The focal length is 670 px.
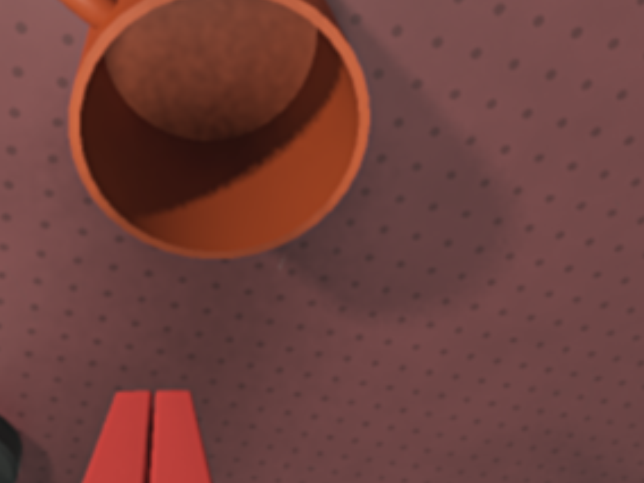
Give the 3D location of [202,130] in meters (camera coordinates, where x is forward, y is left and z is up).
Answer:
(0.287, 0.051, 0.047)

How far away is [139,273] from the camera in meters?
0.329

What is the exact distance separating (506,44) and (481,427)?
9.97 inches

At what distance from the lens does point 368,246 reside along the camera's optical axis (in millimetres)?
344

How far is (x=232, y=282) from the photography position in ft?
1.125

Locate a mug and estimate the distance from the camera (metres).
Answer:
(200, 75), 0.274 metres

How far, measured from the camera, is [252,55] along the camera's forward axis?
0.273 metres

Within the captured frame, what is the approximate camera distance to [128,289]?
33.4 cm

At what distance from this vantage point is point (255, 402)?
0.401 meters

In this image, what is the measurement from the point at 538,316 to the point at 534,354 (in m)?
0.032

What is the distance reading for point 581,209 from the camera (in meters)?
0.353

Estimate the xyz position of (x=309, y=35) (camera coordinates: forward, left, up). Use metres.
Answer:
(0.273, 0.006, 0.079)

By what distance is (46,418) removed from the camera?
38.0cm
